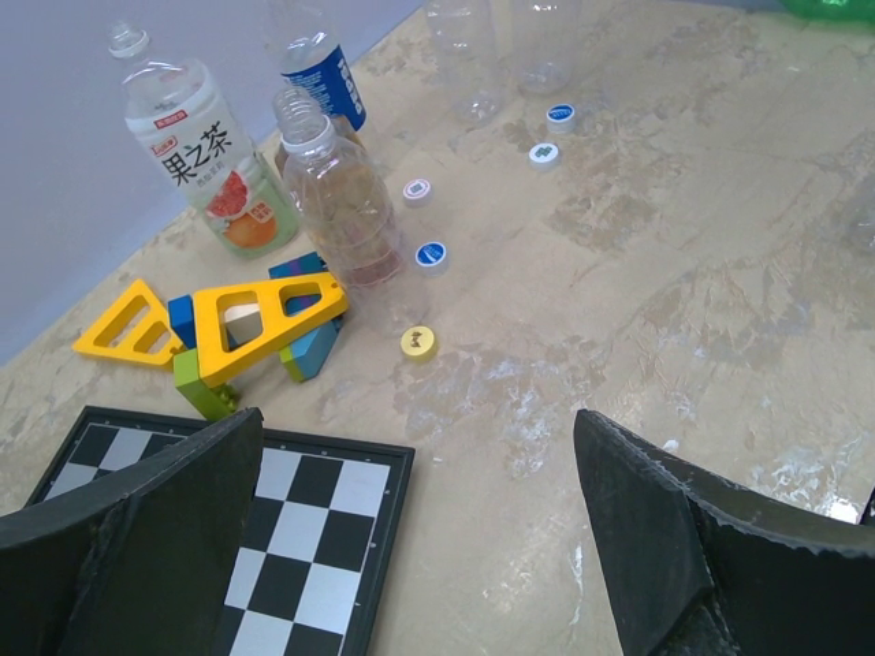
With a dark bar growing down from the image's top, would the yellow cap at [417, 342] stay uncovered longer than the white cap at [544, 153]? yes
Would the bottle at [178, 115] survive a crop that discards the left half of the image? no
Would the bottle at [178, 115] have a bigger row number than the yellow cap at [417, 342] in an image array where row 0 is the top? no
To look directly at the bottle at [178, 115], should a person sharing the camera's viewpoint turn left or right? left
